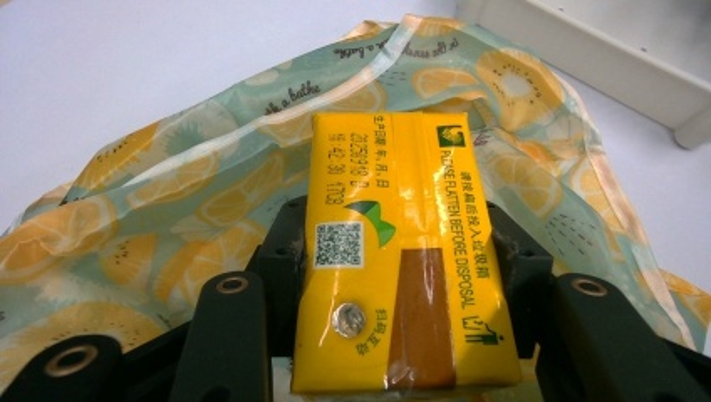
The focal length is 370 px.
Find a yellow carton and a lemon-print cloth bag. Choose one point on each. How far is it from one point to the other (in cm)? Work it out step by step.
Yellow carton: pixel (403, 329), depth ≈ 7.3 cm
Lemon-print cloth bag: pixel (114, 248), depth ≈ 15.1 cm
Offset across the image ≈ 11.0 cm
Depth offset = 15.1 - 7.3 = 7.8 cm
Distance = sqrt(offset across the image^2 + depth offset^2) = sqrt(11.0^2 + 7.8^2) = 13.5 cm
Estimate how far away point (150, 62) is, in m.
0.24
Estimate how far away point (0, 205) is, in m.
0.19
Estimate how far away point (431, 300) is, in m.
0.08
